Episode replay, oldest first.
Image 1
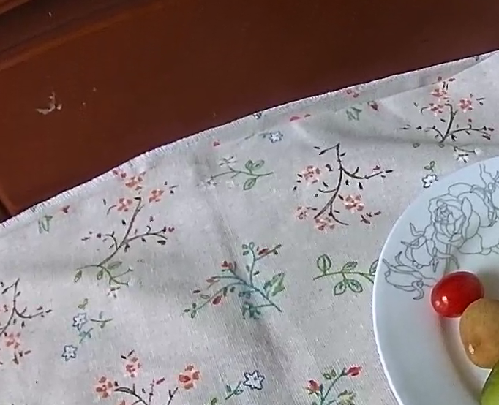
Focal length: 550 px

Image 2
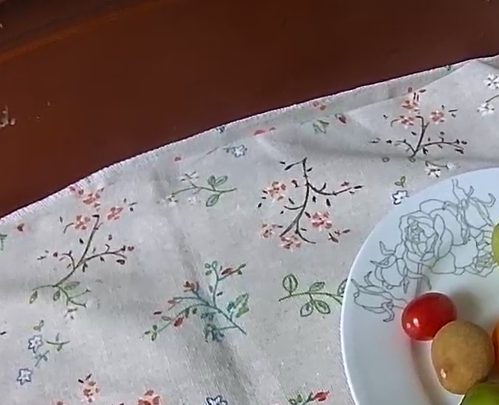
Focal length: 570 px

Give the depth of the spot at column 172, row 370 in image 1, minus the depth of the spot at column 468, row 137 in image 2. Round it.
-8 centimeters
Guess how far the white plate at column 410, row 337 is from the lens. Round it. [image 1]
22 centimeters
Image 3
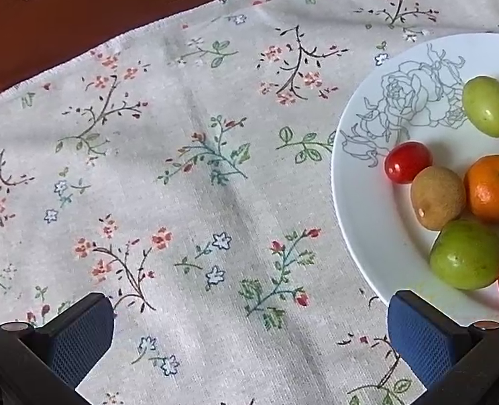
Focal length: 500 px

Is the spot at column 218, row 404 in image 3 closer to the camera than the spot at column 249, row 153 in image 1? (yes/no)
Yes
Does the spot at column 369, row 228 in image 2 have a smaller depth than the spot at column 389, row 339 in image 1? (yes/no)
No
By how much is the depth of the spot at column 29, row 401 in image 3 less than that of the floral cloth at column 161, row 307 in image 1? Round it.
20 centimeters
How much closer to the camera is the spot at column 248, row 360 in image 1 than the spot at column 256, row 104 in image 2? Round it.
10 centimeters
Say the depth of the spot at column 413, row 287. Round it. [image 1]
23 centimeters
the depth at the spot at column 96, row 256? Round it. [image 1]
30 centimeters
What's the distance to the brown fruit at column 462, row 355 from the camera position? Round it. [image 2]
20 centimeters
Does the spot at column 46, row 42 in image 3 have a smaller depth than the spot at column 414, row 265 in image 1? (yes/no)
No
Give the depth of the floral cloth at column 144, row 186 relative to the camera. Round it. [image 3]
26 centimeters
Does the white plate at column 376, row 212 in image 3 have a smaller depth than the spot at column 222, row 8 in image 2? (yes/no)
Yes
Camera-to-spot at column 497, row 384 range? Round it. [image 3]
8 centimeters
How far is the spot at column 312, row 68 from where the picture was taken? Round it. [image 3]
29 centimeters
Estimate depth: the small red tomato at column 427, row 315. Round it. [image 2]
22 centimeters
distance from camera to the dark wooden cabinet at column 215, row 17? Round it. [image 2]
29 centimeters
